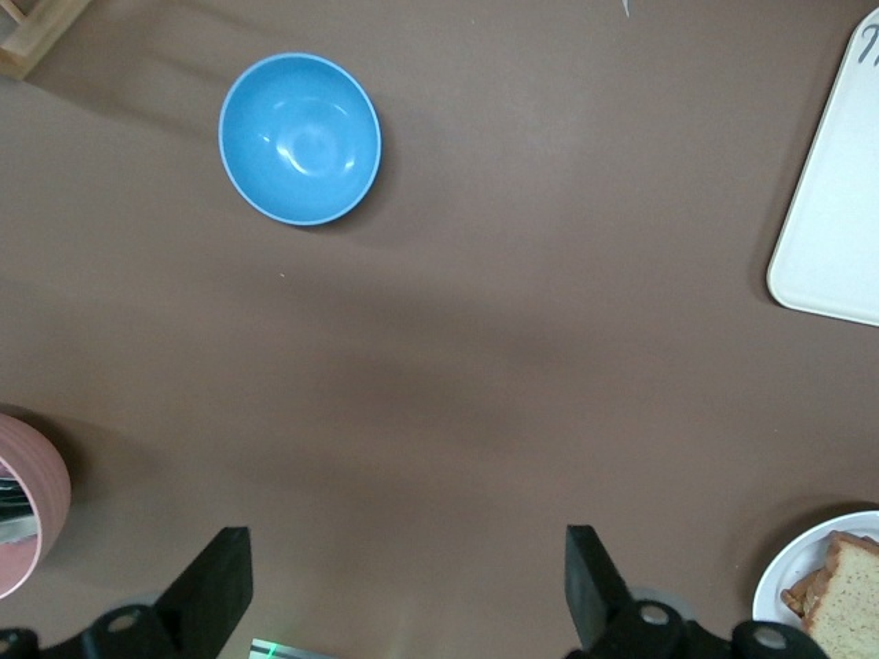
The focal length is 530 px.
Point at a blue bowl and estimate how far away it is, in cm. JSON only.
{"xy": [300, 133], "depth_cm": 47.0}
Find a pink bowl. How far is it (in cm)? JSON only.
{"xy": [29, 453], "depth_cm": 49.5}
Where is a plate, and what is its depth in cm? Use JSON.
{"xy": [804, 555], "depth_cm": 55.7}
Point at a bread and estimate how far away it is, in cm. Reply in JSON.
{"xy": [841, 618], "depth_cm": 53.2}
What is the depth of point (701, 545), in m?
0.57
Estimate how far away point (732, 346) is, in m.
0.52
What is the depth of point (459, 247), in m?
0.50
